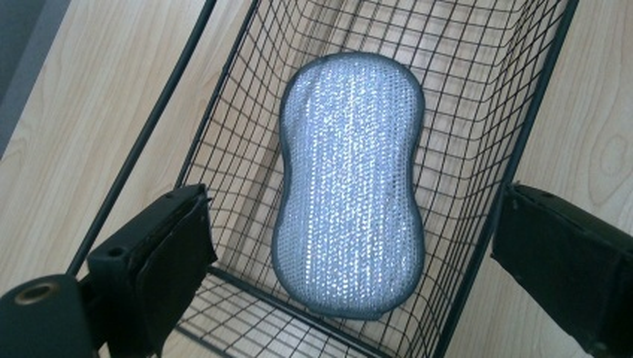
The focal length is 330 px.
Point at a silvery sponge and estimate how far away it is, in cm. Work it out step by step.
Location: (348, 182)
Endpoints: (347, 52), (347, 318)
Size in pixels = 318 - 52 = 266 px
True size: about 17.3 cm
Distance from the camera = focal length * true size / size in pixels = 330 * 17.3 / 266 = 21.5 cm
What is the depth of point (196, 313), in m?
0.237
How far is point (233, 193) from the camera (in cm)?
24.0
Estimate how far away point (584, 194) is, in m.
0.190
